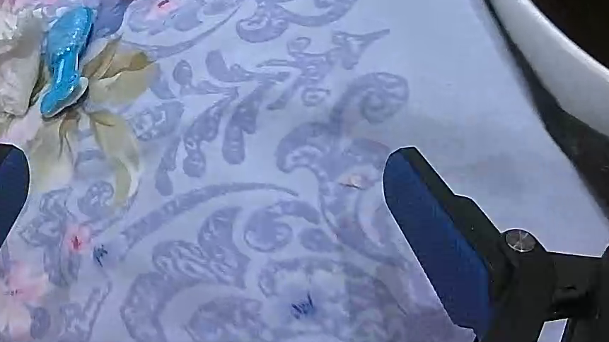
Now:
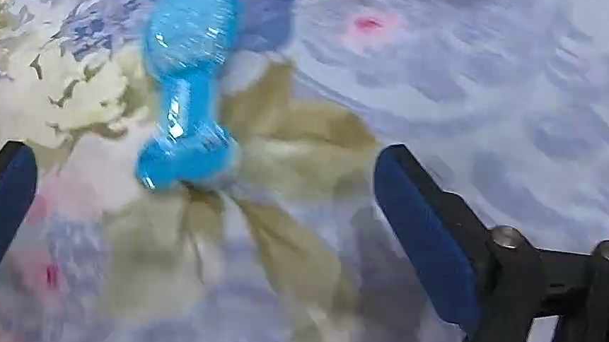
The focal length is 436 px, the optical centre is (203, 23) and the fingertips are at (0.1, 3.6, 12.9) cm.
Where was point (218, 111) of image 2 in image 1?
[79, 70]
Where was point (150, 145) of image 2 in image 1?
[43, 96]
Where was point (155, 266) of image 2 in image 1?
[50, 161]
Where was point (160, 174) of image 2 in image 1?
[48, 108]
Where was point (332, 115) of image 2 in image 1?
[132, 55]
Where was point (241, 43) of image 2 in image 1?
[96, 35]
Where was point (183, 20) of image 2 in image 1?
[62, 31]
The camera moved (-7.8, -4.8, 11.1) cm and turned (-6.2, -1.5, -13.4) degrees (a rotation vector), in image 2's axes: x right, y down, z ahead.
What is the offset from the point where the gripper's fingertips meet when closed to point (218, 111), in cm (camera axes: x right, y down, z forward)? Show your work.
Match in image 1: (79, 70)
Lens distortion: small
Corrected for the turn = (79, 70) rotated by (6.2, 1.5, 13.4) degrees = (89, -5)
Shift in x = 89 - 218 = -129 px
Pixels from centre = 89 - 203 = -114 px
Depth = (focal length · move right - pixels from centre · move ahead) / shift = (436 · (-7.8) - (-114) · 11.1) / (-129) = (-3400.8 - (-1265.4)) / (-129) = -2135.4 / (-129) = 16.6 cm
Right of the camera = (x - centre x) · depth / focal length = (218 - 203) · 16.6 / 436 = 0.6 cm
Down from the camera = (y - centre y) · depth / focal length = (111 - 23) · 16.6 / 436 = 3.4 cm
Offset = (right, down, depth) - fingertips = (0.6, 3.4, 16.6) - (0.1, 3.6, 12.9) = (0.5, -0.2, 3.7) cm
Between the fingers? no
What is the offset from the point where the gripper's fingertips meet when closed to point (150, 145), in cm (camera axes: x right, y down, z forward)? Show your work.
Match in image 1: (43, 96)
Lens distortion: small
Corrected for the turn = (43, 96) rotated by (6.2, 1.5, 13.4) degrees = (50, 11)
Shift in y = 11 - 145 = -134 px
Pixels from centre = 11 - 23 = -12 px
Depth = (focal length · move down - pixels from centre · move ahead) / shift = (436 · (-4.8) - (-12) · 11.1) / (-134) = (-2092.8 - (-133.2)) / (-134) = -1959.6 / (-134) = 14.6 cm
Right of the camera ≈ -1.8 cm
Down from the camera ≈ 4.3 cm
Offset = (right, down, depth) - fingertips = (-1.8, 4.3, 14.6) - (0.1, 3.6, 12.9) = (-1.9, 0.7, 1.7) cm
Between the fingers? maybe
